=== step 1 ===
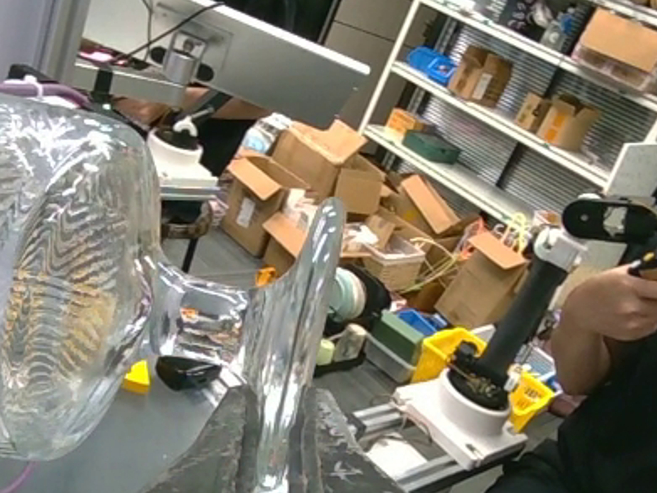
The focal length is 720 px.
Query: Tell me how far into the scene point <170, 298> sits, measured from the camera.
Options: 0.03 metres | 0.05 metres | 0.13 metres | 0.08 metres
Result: 0.13 metres
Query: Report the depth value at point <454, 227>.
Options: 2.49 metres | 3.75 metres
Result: 3.75 metres
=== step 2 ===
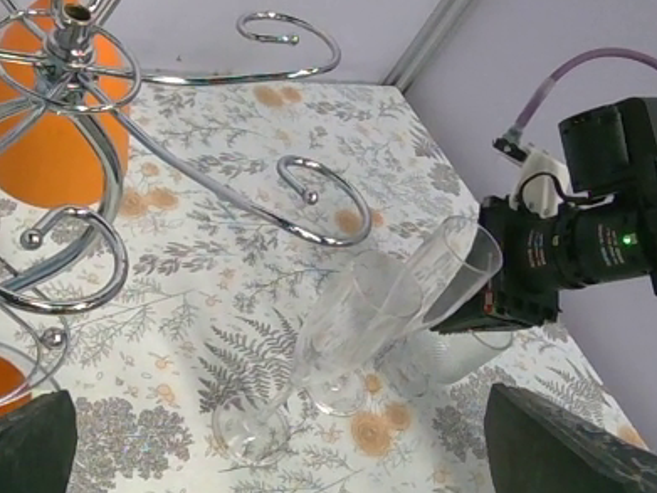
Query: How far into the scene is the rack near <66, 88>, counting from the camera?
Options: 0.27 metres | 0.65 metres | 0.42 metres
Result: 0.27 metres
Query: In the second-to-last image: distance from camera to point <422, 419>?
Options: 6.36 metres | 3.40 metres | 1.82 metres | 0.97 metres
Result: 0.97 metres
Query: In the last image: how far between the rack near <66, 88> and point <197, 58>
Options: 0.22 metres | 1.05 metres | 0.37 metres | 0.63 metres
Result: 0.63 metres
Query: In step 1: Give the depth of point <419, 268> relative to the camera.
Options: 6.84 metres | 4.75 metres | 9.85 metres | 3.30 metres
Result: 3.30 metres
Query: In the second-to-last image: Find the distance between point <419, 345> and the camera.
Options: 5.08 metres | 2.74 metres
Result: 2.74 metres
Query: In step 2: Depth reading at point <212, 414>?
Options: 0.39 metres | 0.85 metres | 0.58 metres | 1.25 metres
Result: 0.58 metres
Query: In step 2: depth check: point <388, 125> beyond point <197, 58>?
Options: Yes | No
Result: Yes
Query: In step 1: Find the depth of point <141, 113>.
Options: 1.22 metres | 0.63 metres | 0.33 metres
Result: 1.22 metres
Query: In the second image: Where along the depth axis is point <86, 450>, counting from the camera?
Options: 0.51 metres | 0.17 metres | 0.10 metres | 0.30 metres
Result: 0.51 metres
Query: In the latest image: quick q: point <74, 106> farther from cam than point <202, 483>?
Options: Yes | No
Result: No
